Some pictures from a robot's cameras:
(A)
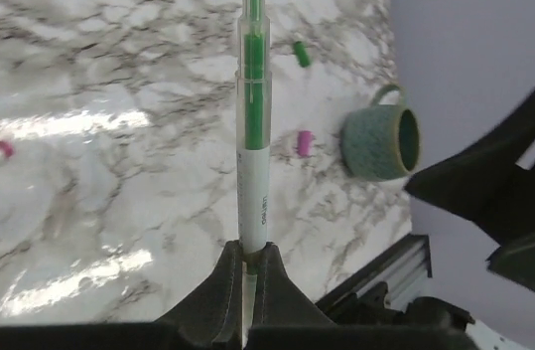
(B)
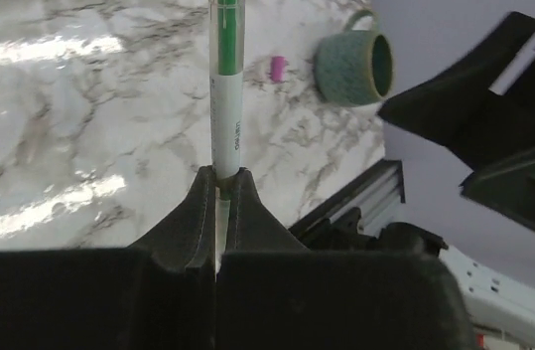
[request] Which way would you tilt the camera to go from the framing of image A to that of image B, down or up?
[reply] down
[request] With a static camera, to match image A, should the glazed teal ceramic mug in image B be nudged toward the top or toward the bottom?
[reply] toward the bottom
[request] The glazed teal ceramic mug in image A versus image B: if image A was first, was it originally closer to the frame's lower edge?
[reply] yes
